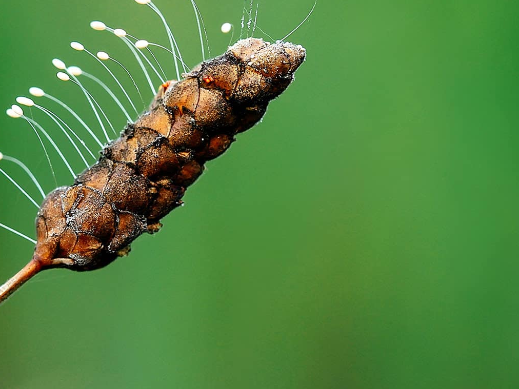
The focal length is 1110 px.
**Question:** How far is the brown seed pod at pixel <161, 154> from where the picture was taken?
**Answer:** About 7 cm.

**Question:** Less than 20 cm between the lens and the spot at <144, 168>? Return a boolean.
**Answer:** True

